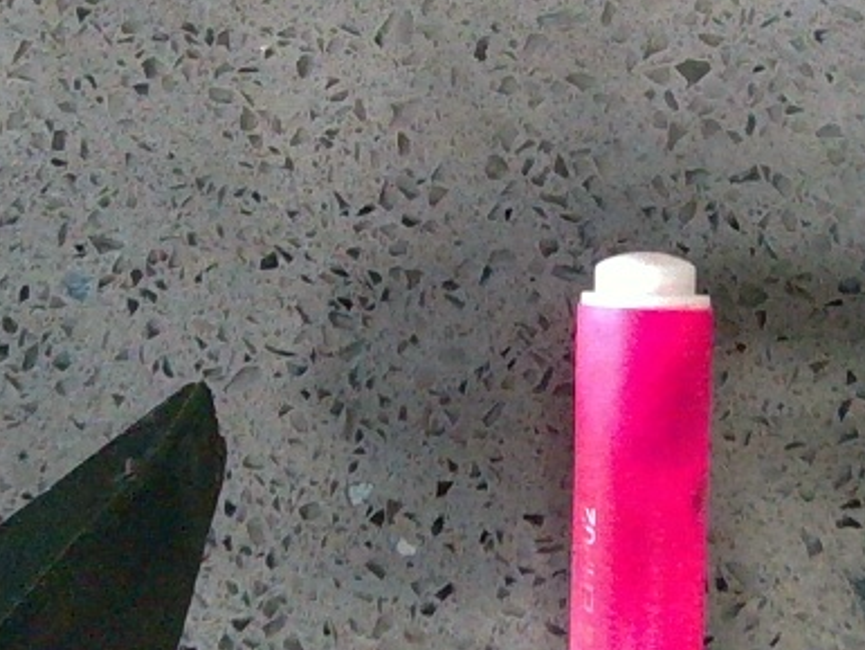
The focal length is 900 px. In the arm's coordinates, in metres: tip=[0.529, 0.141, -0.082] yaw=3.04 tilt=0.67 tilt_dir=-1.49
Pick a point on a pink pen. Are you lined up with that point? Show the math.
Pink pen: at (643, 565)
Where the gripper would land if lowered vertically: (567, 414)
Gap right in the image: about 0.009 m
Gap up in the image: about -0.015 m
Image right, in the arm's axes = (cos(yaw), sin(yaw)) = (cos(3.04), sin(3.04)) = (-0.995, 0.101)
Image up, in the arm's axes = (-sin(yaw), cos(yaw)) = (-0.101, -0.995)
Move = gap right * image right + gap up * image up = 0.009 * (-0.995, 0.101) + (-0.015) * (-0.101, -0.995) = (-0.007, 0.016) m
Target = tip + move = (0.529, 0.141) + (-0.007, 0.016) = (0.522, 0.157) m
Distance to move = sqrt((-0.007)^2 + 0.016^2) = 0.017 m
Lined up (within 0.02 m)? 0.017 < 0.02, so yes
